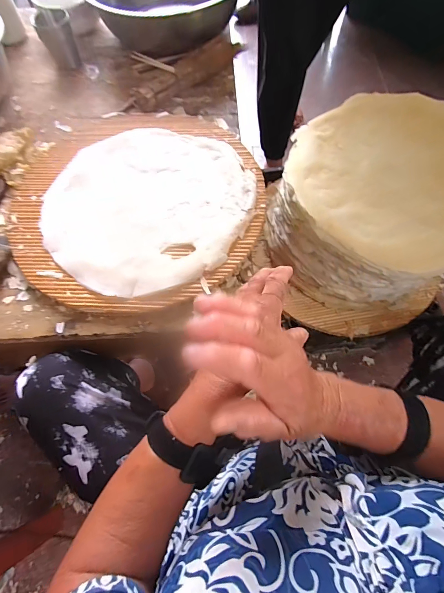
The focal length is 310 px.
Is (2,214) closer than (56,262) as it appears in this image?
No

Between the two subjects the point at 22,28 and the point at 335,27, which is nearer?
the point at 22,28

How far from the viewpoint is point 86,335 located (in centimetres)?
43.7

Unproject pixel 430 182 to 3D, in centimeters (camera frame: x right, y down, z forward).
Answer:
(33.4, -18.2, 49.3)

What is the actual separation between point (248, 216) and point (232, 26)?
176.6cm

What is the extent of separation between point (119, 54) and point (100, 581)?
954mm

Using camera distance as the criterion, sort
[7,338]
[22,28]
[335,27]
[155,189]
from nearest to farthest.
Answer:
[7,338], [155,189], [22,28], [335,27]

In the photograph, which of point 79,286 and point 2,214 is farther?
point 2,214

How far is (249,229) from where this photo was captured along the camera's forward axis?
0.48m

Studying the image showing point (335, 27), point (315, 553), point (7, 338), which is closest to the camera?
point (315, 553)

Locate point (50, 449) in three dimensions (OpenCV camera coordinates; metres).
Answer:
(-0.221, 0.196, 0.397)

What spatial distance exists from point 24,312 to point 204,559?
39.7 centimetres

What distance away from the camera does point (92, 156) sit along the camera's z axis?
562mm

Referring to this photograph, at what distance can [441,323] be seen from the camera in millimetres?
571

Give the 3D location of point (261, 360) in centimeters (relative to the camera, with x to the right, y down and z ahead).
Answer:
(2.7, 4.2, 20.6)

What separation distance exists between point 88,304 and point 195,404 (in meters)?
0.25

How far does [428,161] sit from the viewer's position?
0.50 m

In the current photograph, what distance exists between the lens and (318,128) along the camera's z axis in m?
0.56

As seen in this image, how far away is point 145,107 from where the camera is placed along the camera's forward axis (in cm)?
63.2

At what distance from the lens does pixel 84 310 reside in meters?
0.45

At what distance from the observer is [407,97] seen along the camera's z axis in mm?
525

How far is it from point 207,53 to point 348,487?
0.83m

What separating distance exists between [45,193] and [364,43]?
185.9 centimetres
